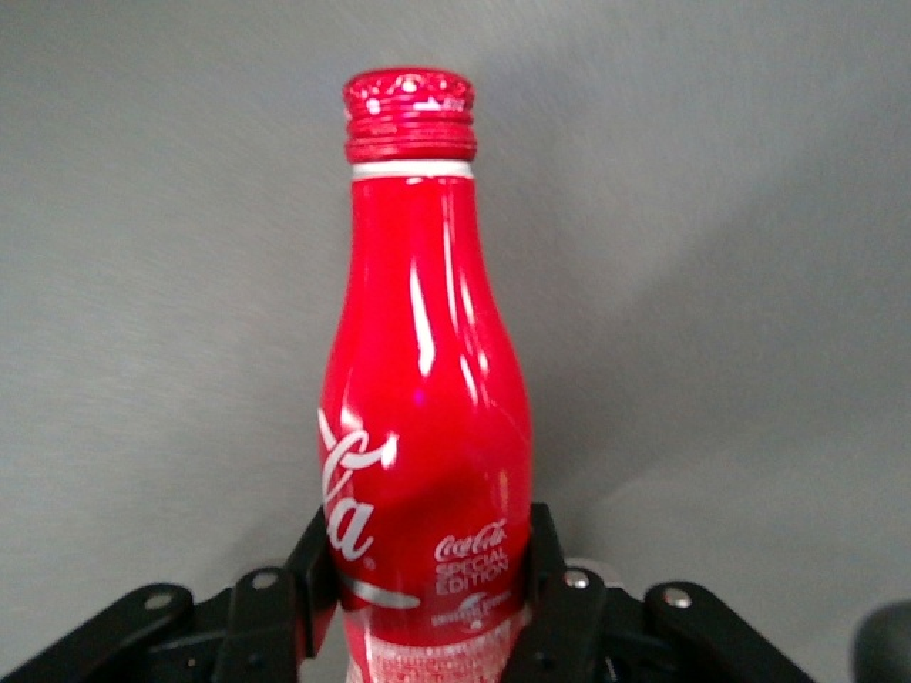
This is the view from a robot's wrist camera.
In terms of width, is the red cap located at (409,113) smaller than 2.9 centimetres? yes
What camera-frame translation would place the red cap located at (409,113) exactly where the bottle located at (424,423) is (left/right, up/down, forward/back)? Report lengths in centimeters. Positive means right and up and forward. [0.3, -5.6, 0.3]
